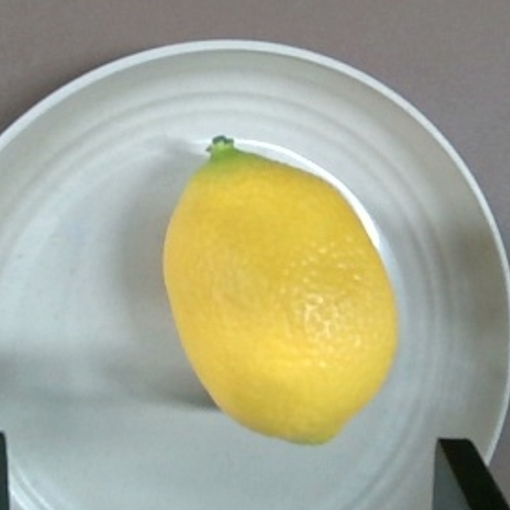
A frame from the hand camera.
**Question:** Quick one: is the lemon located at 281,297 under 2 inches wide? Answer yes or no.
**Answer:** no

